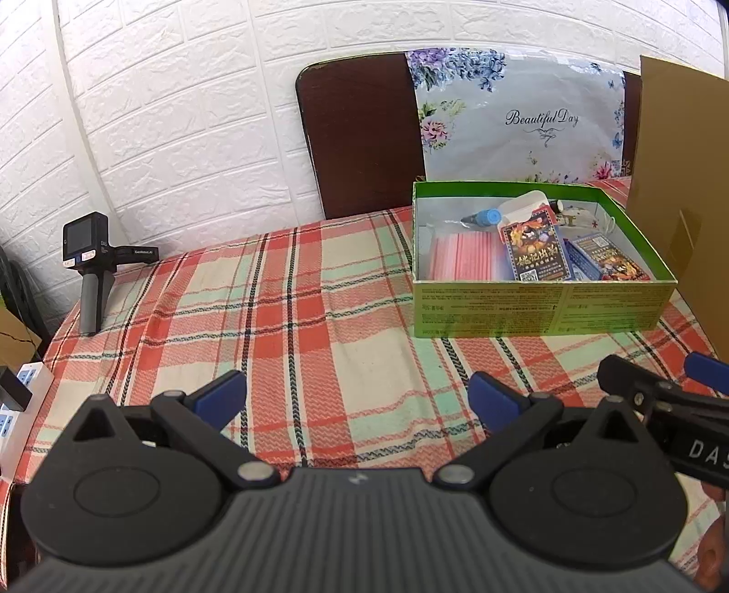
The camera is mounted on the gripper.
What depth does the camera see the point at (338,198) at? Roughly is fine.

525 mm

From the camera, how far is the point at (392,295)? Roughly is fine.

362 mm

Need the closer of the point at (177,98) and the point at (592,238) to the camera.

The point at (592,238)

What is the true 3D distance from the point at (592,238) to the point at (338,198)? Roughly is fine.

374 mm

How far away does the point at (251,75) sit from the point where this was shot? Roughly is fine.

401 mm

